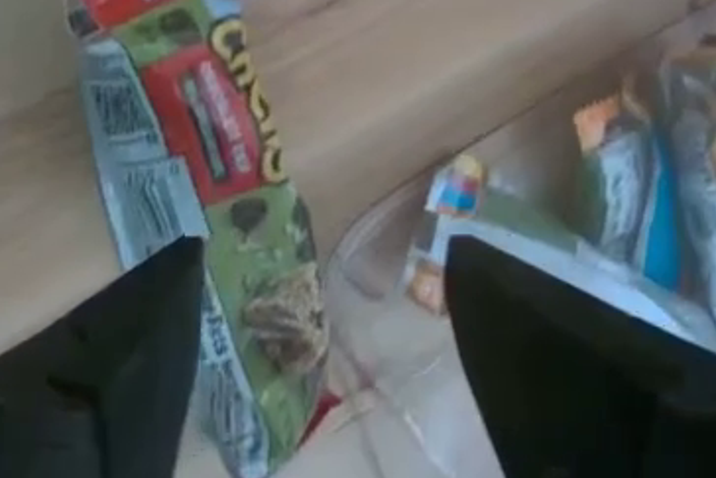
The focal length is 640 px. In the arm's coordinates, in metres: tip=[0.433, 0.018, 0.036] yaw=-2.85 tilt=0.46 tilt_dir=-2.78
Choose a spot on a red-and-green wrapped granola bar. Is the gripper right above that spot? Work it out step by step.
Red-and-green wrapped granola bar: at (205, 219)
Spot straight below the gripper: (274, 215)
Error right in the picture ≈ -0.014 m
Error up in the picture ≈ 0.002 m
Picture right, in the arm's axes = (cos(yaw), sin(yaw)) = (cos(-2.85), sin(-2.85)) = (-0.958, -0.287)
Picture up, in the arm's axes = (-sin(yaw), cos(yaw)) = (0.287, -0.958)
Move = error right × picture right + error up × picture up = -0.014 × (-0.958, -0.287) + 0.002 × (0.287, -0.958) = (0.014, 0.002) m
Target = tip + move = (0.433, 0.018) + (0.014, 0.002) = (0.447, 0.020) m
Distance to move = √(0.014² + 0.002²) = 0.014 m
Lined up (within 0.02 m)? 0.014 < 0.02, so yes
